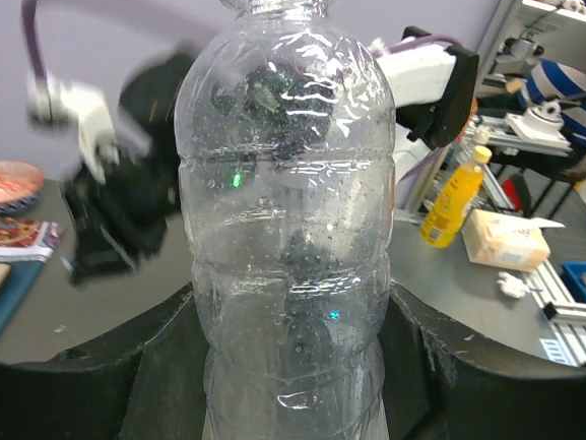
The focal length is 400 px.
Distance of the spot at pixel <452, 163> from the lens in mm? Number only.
974
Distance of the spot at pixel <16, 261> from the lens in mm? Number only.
615
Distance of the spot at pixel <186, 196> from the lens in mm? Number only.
97
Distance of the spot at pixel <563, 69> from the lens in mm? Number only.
1308
